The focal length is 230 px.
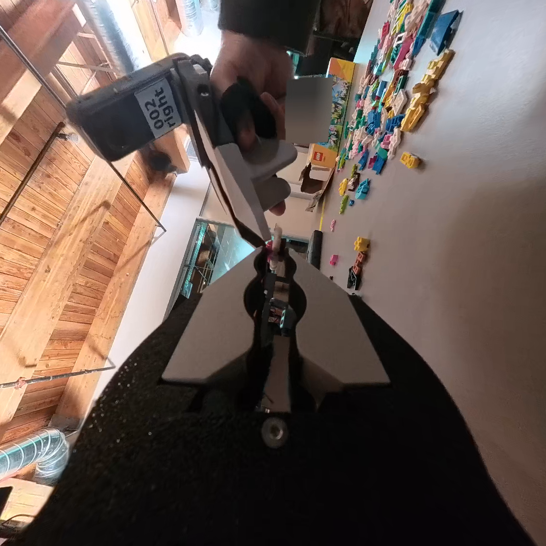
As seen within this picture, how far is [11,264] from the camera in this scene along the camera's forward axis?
236.8cm

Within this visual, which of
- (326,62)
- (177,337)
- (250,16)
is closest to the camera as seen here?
(177,337)

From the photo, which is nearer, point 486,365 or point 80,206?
point 486,365

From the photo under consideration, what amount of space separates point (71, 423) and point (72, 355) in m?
0.922

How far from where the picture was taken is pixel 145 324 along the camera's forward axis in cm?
378.6

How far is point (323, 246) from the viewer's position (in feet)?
1.627

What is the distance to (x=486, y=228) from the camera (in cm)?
11.2

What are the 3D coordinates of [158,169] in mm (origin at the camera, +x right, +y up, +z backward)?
(-2105, 1896, -4212)

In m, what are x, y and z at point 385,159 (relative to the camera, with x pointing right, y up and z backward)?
(0.124, 0.125, -0.252)

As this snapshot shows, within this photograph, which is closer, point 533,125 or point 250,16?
point 533,125

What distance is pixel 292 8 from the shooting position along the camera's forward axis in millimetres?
174

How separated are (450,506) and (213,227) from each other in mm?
4719

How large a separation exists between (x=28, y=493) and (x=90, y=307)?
2.157 metres

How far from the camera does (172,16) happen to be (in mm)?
4112

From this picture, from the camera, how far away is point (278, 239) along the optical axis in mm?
141

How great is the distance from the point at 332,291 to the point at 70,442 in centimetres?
443.7

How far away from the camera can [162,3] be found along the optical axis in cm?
383.2

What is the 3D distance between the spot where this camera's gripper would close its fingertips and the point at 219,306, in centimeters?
7.3

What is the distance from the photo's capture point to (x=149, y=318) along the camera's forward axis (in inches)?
150.35

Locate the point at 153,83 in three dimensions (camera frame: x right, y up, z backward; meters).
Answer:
(-0.094, 0.149, -0.180)

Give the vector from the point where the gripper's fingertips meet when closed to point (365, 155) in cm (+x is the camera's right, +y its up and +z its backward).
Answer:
(12.8, 14.8, -16.5)

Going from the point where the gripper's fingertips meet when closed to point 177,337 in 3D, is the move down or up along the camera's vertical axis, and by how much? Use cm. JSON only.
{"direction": "down", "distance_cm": 3.7}

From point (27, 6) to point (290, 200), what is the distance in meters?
3.837

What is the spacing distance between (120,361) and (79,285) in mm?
1307

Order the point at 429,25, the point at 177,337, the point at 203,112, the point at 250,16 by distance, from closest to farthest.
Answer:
the point at 177,337, the point at 203,112, the point at 250,16, the point at 429,25

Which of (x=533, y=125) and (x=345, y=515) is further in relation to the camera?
(x=533, y=125)

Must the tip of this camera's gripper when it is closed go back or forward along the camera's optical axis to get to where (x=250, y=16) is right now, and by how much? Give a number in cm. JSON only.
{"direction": "forward", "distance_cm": 2.1}
